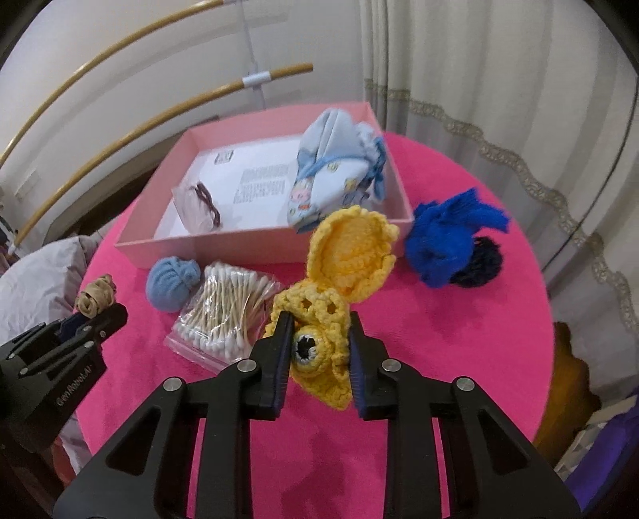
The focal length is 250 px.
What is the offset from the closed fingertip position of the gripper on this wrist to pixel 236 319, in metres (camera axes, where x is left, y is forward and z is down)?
(0.054, 0.031, 0.003)

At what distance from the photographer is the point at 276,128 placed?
1.059 feet

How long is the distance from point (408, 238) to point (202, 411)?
166mm

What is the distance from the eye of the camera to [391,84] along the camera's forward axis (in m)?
0.957

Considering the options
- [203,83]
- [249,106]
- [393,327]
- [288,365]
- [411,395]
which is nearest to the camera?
[411,395]

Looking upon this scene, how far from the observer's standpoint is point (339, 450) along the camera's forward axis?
0.414 feet

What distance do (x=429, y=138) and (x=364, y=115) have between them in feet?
3.196

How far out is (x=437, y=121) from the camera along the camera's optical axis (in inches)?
36.50

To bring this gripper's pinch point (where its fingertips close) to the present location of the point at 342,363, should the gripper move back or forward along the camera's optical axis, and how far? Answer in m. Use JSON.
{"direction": "back", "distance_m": 0.031}

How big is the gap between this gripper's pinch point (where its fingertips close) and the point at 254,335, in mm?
58

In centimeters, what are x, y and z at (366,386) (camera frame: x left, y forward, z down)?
(-1.7, 7.2, 4.0)

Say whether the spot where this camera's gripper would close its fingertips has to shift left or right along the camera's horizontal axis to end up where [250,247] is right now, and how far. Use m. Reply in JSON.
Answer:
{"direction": "left", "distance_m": 0.051}

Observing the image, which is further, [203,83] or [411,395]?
[203,83]

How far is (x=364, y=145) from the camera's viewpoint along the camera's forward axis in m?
0.178

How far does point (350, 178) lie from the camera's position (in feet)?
0.547

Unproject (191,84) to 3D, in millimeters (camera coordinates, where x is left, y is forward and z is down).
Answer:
(556, 803, -801)

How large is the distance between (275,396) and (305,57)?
1382 mm

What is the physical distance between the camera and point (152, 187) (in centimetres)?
24.6

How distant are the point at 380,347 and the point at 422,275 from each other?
0.296 ft

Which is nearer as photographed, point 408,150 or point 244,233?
point 244,233

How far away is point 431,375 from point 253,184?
262 mm

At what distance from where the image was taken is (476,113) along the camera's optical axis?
2.407ft

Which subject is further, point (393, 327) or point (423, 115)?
point (423, 115)

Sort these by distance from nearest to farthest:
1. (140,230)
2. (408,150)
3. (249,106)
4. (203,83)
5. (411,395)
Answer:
1. (411,395)
2. (140,230)
3. (408,150)
4. (203,83)
5. (249,106)

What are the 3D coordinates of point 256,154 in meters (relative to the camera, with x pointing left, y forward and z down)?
(0.080, 0.313, -0.147)

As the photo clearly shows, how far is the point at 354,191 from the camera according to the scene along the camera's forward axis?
0.173 metres

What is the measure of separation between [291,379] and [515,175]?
105.8 cm
